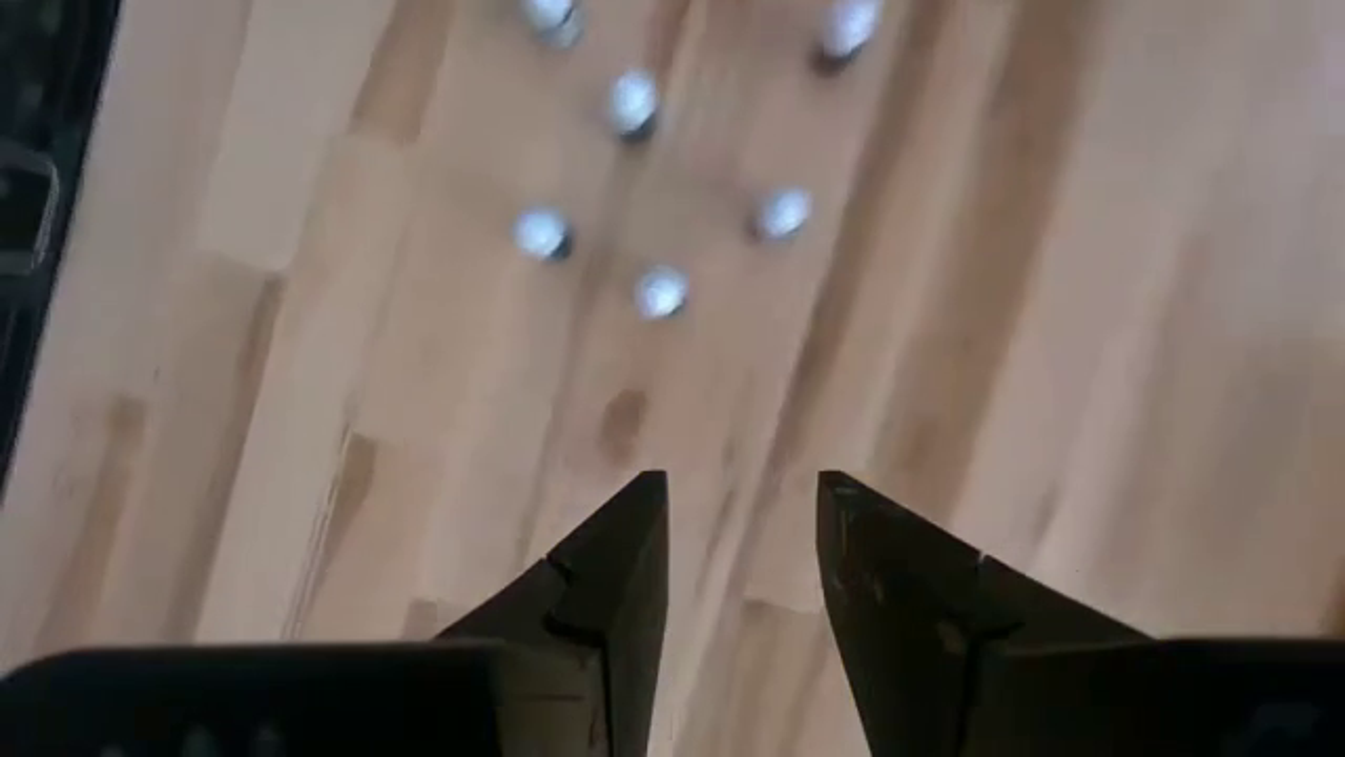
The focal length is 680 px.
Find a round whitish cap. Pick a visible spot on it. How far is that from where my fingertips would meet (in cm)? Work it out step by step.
Where the fingertips would meet: pixel (749, 496), depth ≈ 10.9 cm
Round whitish cap: pixel (633, 106), depth ≈ 25.1 cm
Forward = object depth − fingertip depth = 25.1 − 10.9 = 14.2 cm
Right of the fingertips ≈ -2.9 cm
Down from the fingertips ≈ -12.0 cm
Distance = √(forward² + right² + down²) = √(14.2² + (-2.9)² + (-12.0)²) = 18.8 cm
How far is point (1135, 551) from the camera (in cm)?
30.5
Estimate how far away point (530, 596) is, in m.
0.07
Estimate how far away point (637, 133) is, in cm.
28.9
